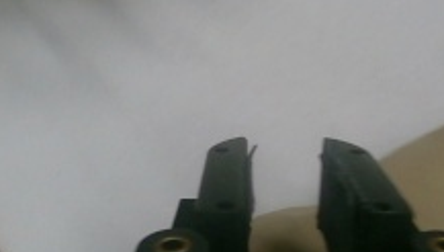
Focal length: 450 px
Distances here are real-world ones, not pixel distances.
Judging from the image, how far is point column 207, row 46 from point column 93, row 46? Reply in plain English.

It's about 5.5 cm.

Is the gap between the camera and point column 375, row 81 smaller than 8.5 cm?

No.

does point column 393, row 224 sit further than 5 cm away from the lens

Yes.

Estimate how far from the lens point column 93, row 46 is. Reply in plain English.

Point column 93, row 46 sits about 22.1 cm away.

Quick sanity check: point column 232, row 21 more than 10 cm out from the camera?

Yes.

